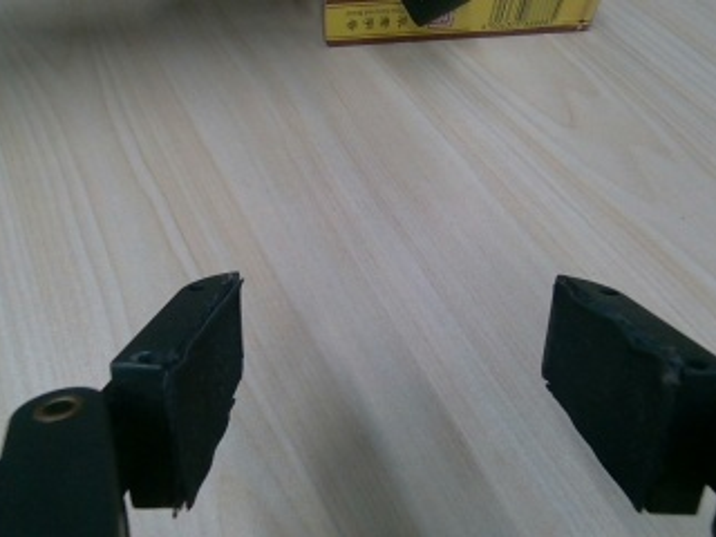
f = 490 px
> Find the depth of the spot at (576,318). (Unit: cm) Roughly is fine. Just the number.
9
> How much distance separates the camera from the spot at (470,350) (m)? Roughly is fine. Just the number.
0.15
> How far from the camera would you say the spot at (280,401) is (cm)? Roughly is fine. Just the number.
14
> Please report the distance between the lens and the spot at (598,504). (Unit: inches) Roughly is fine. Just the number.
5
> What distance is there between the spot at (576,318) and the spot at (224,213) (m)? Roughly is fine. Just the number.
0.12
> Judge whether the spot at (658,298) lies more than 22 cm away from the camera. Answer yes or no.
no
